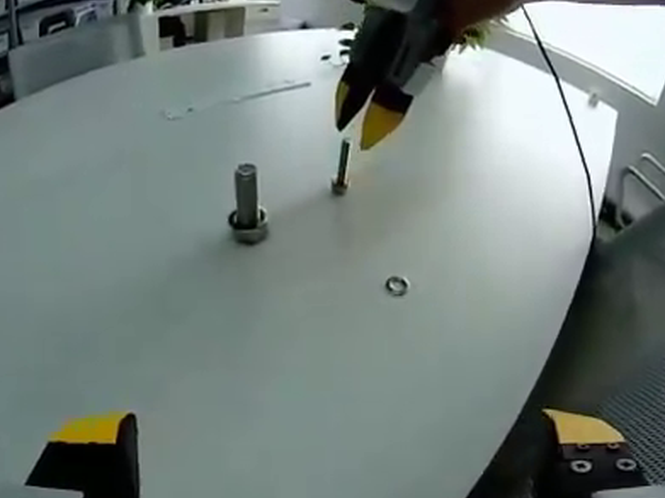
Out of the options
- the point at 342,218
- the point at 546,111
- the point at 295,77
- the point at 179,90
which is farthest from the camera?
the point at 546,111

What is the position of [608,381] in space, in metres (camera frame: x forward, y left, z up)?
(0.212, -0.222, -0.103)

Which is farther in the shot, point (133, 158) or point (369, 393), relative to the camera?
point (133, 158)

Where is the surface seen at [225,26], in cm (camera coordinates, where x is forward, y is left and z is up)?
(284.9, 100.3, 213.2)

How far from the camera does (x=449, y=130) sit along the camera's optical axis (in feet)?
1.839

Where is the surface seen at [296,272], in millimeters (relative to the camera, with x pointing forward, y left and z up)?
(285, 28, -19)

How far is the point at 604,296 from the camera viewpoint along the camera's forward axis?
0.296m

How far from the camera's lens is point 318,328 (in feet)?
0.814

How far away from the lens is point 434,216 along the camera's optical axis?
0.363 meters

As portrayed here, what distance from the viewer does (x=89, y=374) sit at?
0.633 ft

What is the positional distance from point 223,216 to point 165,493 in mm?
243

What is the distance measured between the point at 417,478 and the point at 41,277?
0.336 m

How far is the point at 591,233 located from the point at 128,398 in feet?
1.736

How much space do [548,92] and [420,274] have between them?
124.7cm

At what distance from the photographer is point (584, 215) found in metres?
0.425

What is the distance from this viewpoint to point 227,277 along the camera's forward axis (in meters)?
0.273

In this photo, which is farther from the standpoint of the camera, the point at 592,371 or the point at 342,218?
the point at 342,218

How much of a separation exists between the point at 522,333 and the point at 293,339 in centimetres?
18.4

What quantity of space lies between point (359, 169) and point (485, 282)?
201 mm

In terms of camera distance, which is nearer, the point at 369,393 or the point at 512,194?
the point at 369,393

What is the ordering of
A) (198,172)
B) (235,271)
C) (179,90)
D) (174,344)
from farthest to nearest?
1. (179,90)
2. (198,172)
3. (235,271)
4. (174,344)

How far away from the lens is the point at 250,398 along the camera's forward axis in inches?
7.97

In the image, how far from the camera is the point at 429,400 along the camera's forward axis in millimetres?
214
